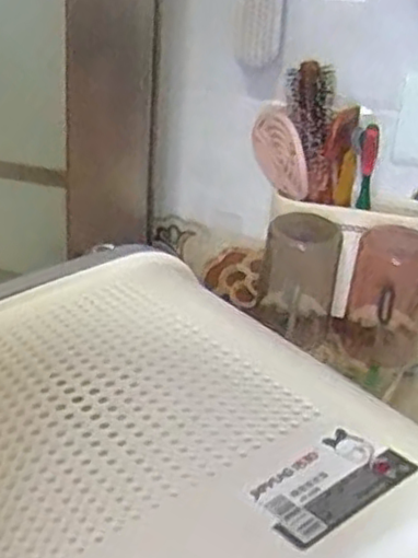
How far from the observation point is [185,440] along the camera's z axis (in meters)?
0.410

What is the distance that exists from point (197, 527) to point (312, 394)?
0.384 ft

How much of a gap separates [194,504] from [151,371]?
117 mm

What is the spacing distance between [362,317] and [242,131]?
0.197 meters

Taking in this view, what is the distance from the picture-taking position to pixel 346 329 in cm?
68.8

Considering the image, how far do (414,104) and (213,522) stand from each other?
0.403 metres

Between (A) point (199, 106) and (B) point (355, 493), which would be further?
(A) point (199, 106)

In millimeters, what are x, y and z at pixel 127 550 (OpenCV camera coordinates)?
(-38, 122, 347)

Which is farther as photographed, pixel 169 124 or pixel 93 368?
pixel 169 124

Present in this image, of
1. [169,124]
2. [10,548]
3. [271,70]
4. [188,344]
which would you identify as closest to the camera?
[10,548]

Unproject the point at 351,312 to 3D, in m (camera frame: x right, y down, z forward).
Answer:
(0.125, 0.028, 0.673)

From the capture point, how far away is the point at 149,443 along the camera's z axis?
411mm

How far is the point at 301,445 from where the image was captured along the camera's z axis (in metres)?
0.398

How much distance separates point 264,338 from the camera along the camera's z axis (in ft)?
1.638

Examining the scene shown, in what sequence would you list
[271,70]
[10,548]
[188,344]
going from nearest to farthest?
[10,548] → [188,344] → [271,70]

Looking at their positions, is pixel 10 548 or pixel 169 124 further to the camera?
pixel 169 124

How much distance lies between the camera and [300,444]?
1.310ft

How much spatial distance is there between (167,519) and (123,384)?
4.41 inches

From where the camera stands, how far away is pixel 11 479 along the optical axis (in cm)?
39.4

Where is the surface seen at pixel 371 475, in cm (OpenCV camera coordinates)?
(7.8, 9.4, 37.7)

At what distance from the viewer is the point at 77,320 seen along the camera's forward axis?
527 millimetres

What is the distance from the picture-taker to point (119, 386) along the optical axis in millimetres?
456

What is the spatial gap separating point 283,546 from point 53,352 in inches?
8.39
